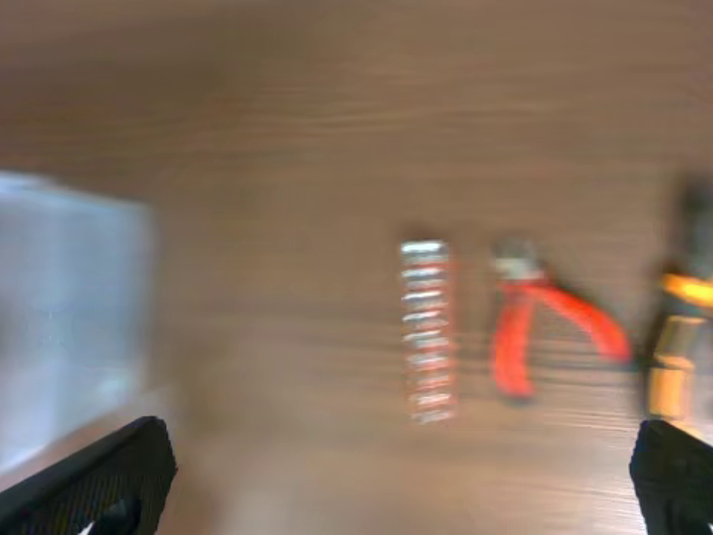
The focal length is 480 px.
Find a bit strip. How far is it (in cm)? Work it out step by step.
Pixel: (428, 330)
Edges: (423, 239), (433, 421)
Size in pixels = √((433 - 423)² + (421 - 239)²) = 182 px
Real size ≈ 12.6 cm
Distance from the camera = focal length × real size / size in pixels = 480 × 12.6 / 182 = 33.2 cm
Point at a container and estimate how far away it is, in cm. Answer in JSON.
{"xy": [28, 311], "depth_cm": 42.2}
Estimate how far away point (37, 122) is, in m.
0.406
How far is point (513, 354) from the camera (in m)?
0.316
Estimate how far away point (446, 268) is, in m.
0.325
